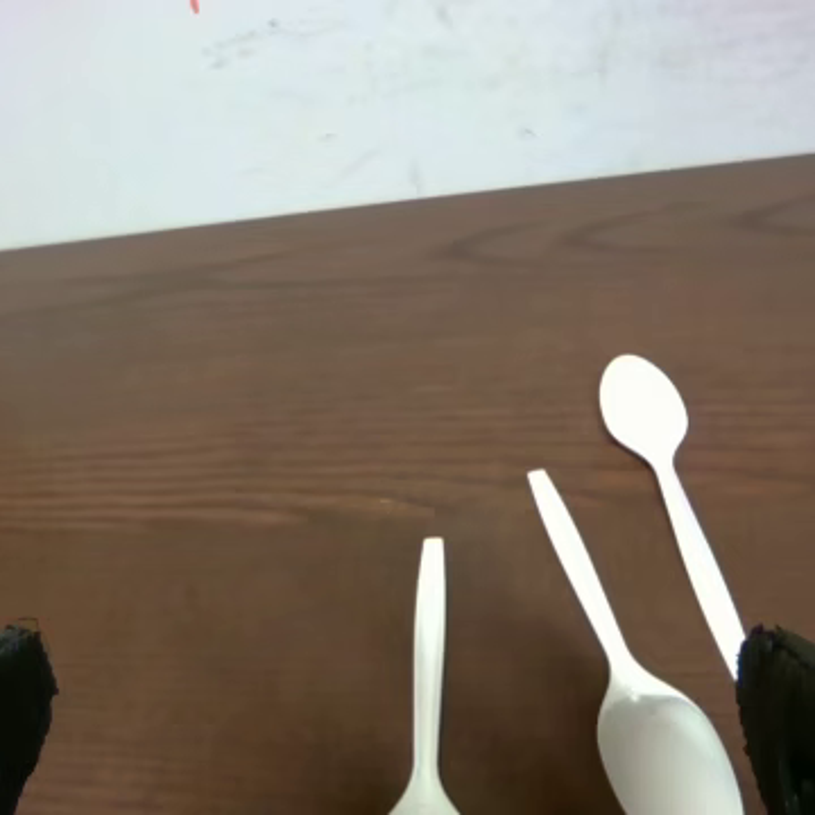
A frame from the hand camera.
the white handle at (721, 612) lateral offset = 12.2 cm to the right
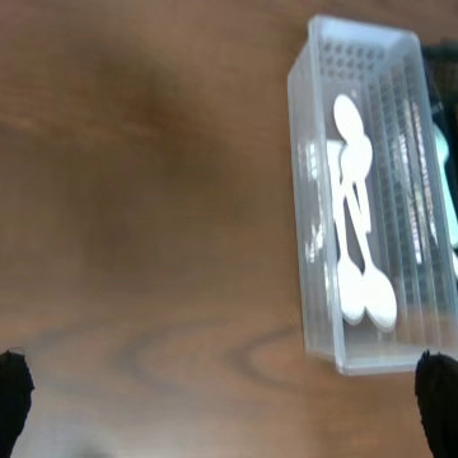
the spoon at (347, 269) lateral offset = 13.9 cm to the right
